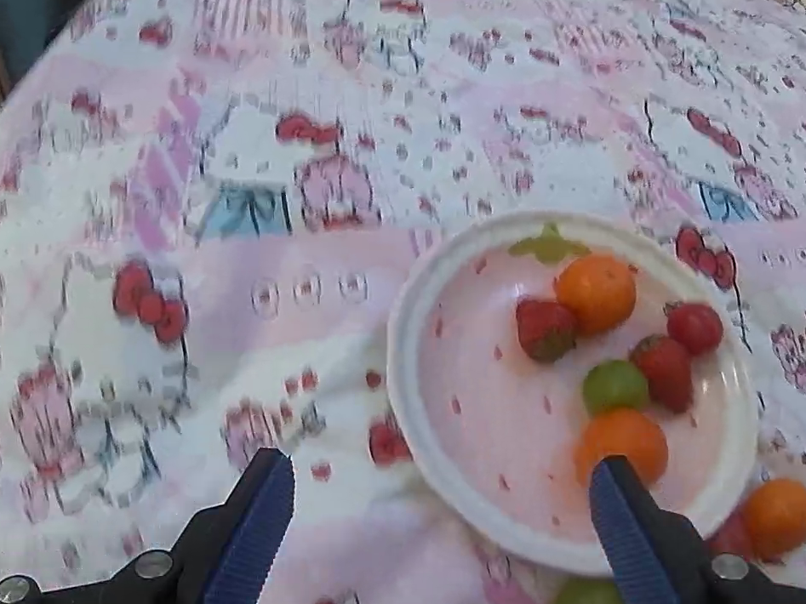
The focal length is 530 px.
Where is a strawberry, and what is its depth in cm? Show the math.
Pixel: (547, 327)
Edge pixels: (546, 299), (546, 361)
Size in the image = 361 - 299 = 62 px
Actual size: about 3.1 cm
Depth = focal length * actual size / size in the image = 530 * 3.1 / 62 = 26.5 cm
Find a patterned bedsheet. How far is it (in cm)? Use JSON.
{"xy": [160, 276], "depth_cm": 23.3}
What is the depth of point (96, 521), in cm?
16.7
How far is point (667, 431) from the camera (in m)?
0.259
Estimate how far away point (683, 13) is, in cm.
52.1
